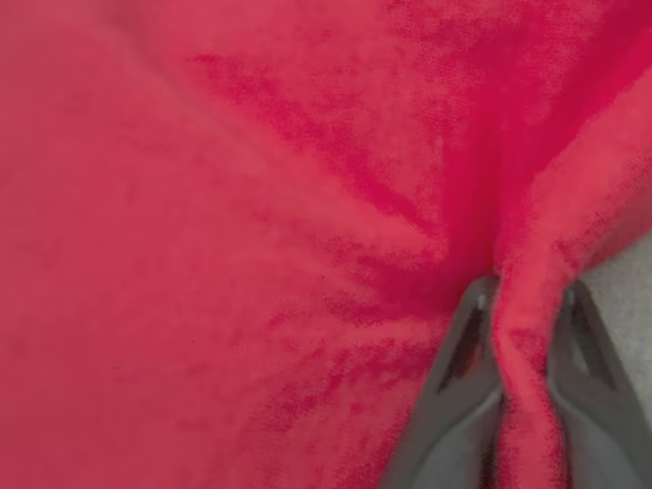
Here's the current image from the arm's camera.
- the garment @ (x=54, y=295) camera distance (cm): 11.3
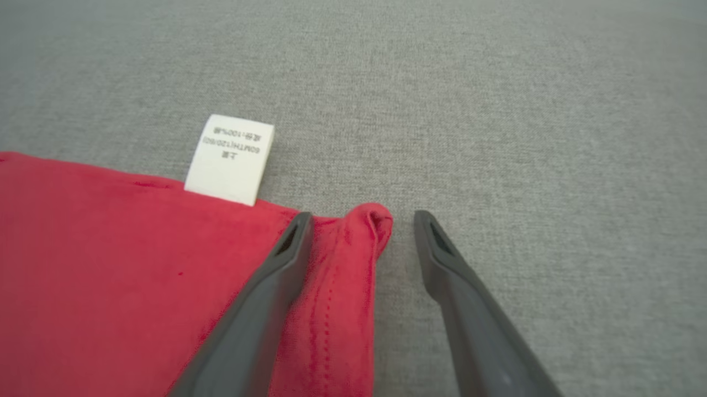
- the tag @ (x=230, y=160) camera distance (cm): 10.2
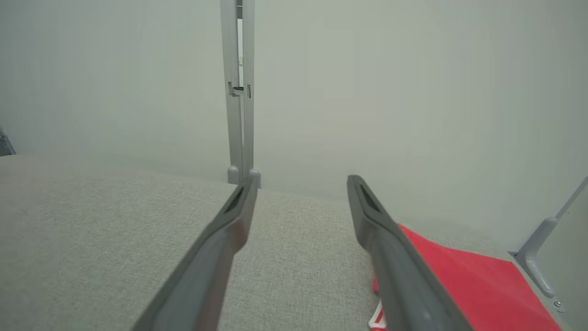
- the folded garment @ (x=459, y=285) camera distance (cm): 24.5
